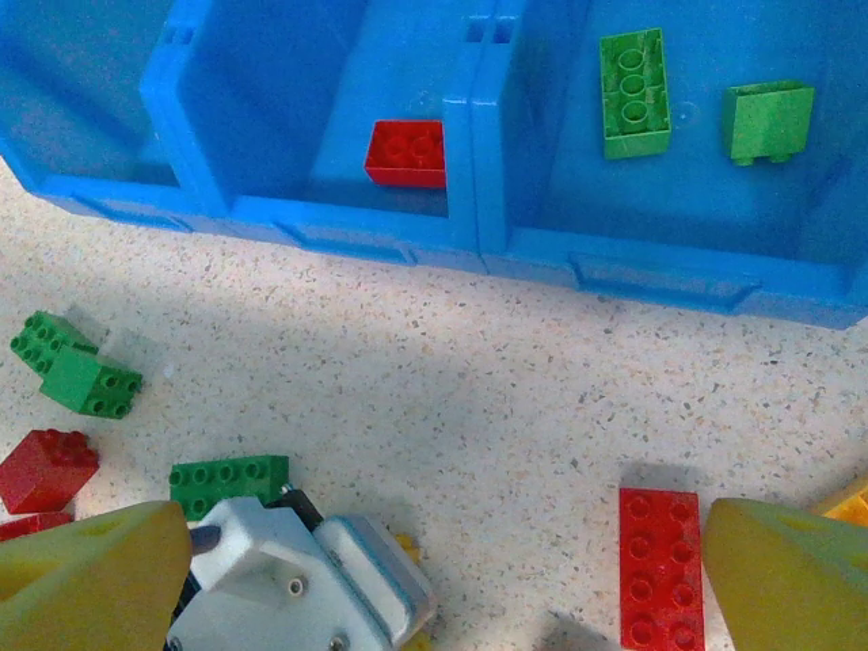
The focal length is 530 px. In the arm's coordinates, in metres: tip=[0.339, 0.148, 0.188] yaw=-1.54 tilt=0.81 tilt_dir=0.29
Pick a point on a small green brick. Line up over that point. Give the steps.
Small green brick: pixel (46, 332)
Where the gripper would land: (541, 512)
Error right in the picture: about -0.310 m
Error up in the picture: about 0.114 m
Picture right, in the arm's axes = (cos(yaw), sin(yaw)) = (cos(-1.54), sin(-1.54)) = (0.031, -1.000)
Picture up, in the arm's axes = (-sin(yaw), cos(yaw)) = (1.000, 0.031)
Move = error right * picture right + error up * picture up = -0.310 * (0.031, -1.000) + 0.114 * (1.000, 0.031) = (0.104, 0.314) m
Target = tip + move = (0.339, 0.148) + (0.104, 0.314) = (0.443, 0.462) m
Distance to move = sqrt(0.104^2 + 0.314^2) = 0.331 m
Lined up before the move (within 0.02 m)? 0.331 >= 0.02, so no
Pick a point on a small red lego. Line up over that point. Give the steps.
Small red lego: pixel (661, 562)
Where the gripper would land: (541, 512)
Error right in the picture: about 0.049 m
Error up in the picture: about -0.020 m
Picture right, in the arm's axes = (cos(yaw), sin(yaw)) = (cos(-1.54), sin(-1.54)) = (0.031, -1.000)
Picture up, in the arm's axes = (-sin(yaw), cos(yaw)) = (1.000, 0.031)
Move = error right * picture right + error up * picture up = 0.049 * (0.031, -1.000) + (-0.020) * (1.000, 0.031) = (-0.018, -0.050) m
Target = tip + move = (0.339, 0.148) + (-0.018, -0.050) = (0.321, 0.098) m
Distance to move = sqrt((-0.018)^2 + (-0.050)^2) = 0.053 m
Lined up before the move (within 0.02 m)? 0.053 >= 0.02, so no
